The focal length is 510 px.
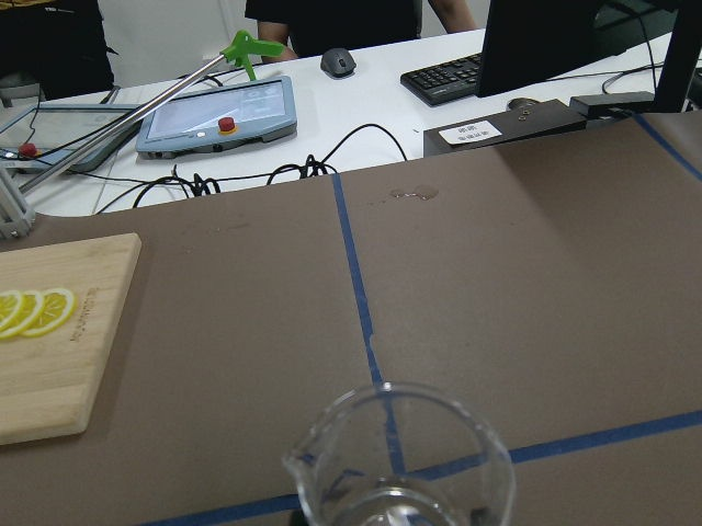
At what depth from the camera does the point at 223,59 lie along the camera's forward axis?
1.033 meters

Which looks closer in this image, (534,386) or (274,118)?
(534,386)

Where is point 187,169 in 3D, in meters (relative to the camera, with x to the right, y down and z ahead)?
(-0.289, -0.161, 0.887)

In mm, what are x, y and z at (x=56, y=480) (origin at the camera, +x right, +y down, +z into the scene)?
(-221, 164, 377)

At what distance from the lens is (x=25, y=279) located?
0.524m

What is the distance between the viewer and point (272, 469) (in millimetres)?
366

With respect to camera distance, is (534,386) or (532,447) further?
(534,386)

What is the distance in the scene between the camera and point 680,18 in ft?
2.158

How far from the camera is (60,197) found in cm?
86.2

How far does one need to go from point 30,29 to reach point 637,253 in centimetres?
151.5

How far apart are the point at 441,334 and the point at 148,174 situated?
66.1 centimetres

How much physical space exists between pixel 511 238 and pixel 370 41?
1.115 meters

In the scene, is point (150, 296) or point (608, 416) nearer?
point (608, 416)

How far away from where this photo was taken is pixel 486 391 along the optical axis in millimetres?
395

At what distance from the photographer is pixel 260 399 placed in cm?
41.1

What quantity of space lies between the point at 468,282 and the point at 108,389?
1.103ft

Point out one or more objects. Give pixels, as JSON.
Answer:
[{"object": "glass beaker", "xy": [400, 460]}]

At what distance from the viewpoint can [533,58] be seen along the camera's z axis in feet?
2.197
